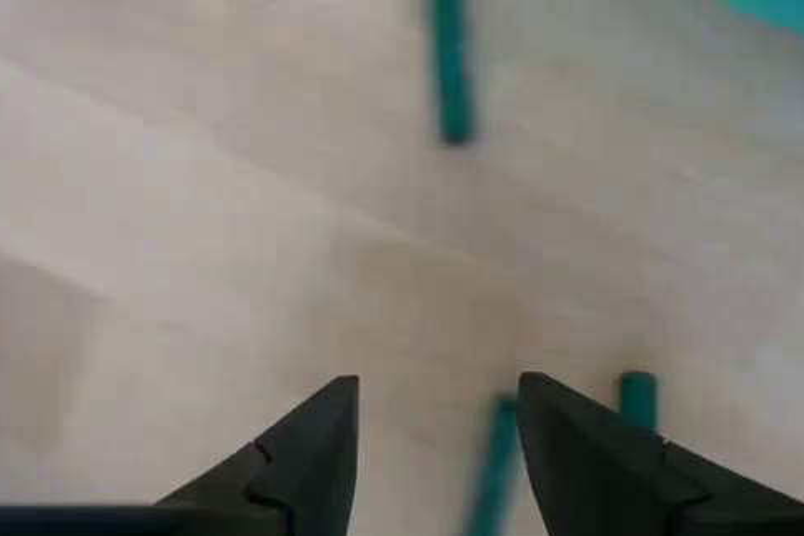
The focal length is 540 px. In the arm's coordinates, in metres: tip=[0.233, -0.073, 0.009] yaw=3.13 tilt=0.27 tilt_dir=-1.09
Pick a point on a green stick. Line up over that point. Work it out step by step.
Green stick: pixel (483, 483)
Going straight down, the gripper lands at: (439, 373)
Offset right in the picture ~ 0.010 m
Offset up in the picture ~ -0.026 m
Picture right, in the arm's axes = (cos(yaw), sin(yaw)) = (cos(3.13), sin(3.13)) = (-1.000, 0.012)
Picture up, in the arm's axes = (-sin(yaw), cos(yaw)) = (-0.012, -1.000)
Move = offset right * picture right + offset up * picture up = 0.010 * (-1.000, 0.012) + (-0.026) * (-0.012, -1.000) = (-0.010, 0.026) m
Goal = tip + move = (0.233, -0.073) + (-0.010, 0.026) = (0.223, -0.047) m
Length of the move = sqrt((-0.010)**2 + 0.026**2) = 0.028 m
Lined up already (within 0.02 m)? 0.028 >= 0.02, so no
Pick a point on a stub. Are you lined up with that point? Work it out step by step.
Stub: pixel (635, 400)
Going straight down, the gripper lands at: (439, 373)
Offset right in the picture ~ 0.043 m
Offset up in the picture ~ -0.005 m
Picture right, in the arm's axes = (cos(yaw), sin(yaw)) = (cos(3.13), sin(3.13)) = (-1.000, 0.012)
Picture up, in the arm's axes = (-sin(yaw), cos(yaw)) = (-0.012, -1.000)
Move = offset right * picture right + offset up * picture up = 0.043 * (-1.000, 0.012) + (-0.005) * (-0.012, -1.000) = (-0.043, 0.006) m
Goal = tip + move = (0.233, -0.073) + (-0.043, 0.006) = (0.190, -0.067) m
Length of the move = sqrt((-0.043)**2 + 0.006**2) = 0.043 m
Lined up (within 0.02 m)? 0.043 >= 0.02, so no
